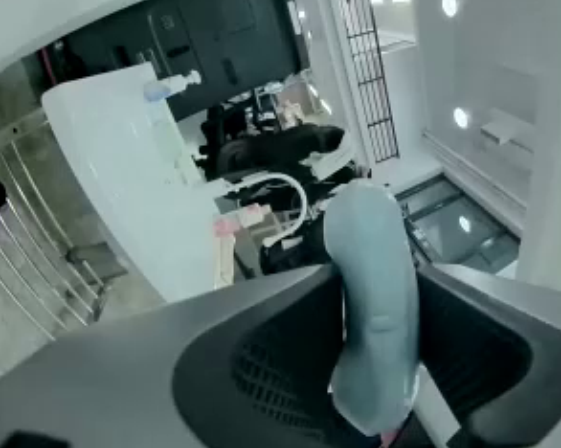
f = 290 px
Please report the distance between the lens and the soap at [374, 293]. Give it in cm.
11 cm

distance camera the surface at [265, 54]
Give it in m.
1.03 m

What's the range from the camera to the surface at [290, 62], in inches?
42 in

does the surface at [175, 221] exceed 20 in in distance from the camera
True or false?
true

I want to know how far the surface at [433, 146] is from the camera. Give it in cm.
655 cm

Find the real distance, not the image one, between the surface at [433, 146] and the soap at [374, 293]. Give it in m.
7.74 m

